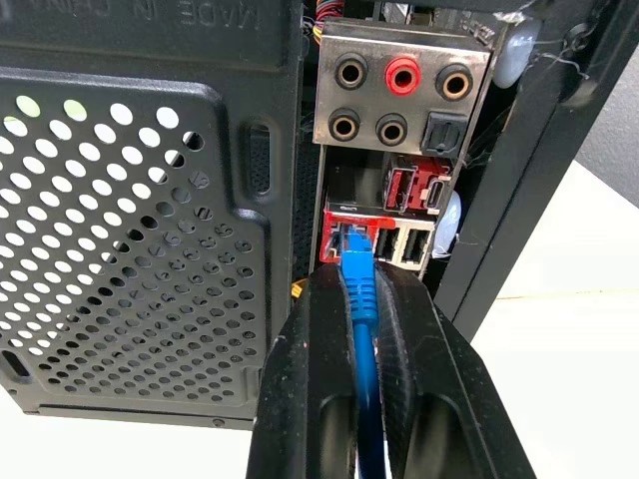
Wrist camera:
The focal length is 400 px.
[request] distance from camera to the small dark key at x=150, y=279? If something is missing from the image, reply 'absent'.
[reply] absent
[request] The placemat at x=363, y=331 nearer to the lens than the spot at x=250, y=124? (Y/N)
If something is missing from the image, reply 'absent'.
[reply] absent
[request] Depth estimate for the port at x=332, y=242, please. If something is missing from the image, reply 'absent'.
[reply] Somewhere near 117 mm.
